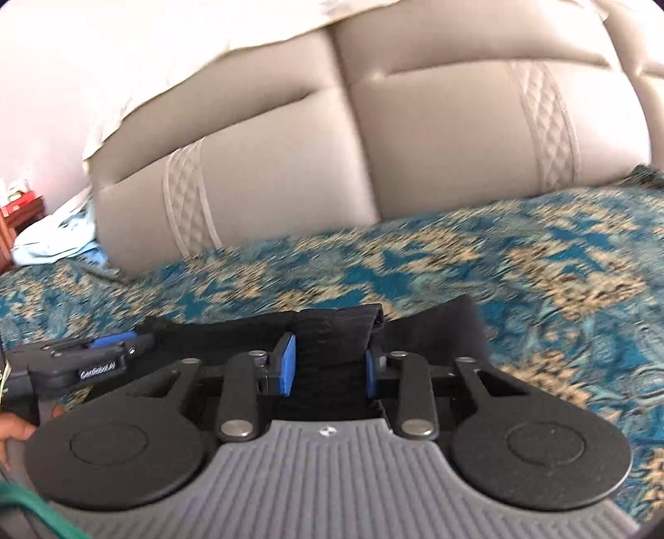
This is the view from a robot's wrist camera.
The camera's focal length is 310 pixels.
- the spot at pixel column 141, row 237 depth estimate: 22.6 inches
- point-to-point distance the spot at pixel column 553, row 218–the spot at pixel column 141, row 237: 28.6 inches
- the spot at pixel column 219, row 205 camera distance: 20.5 inches
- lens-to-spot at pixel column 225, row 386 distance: 2.9 inches
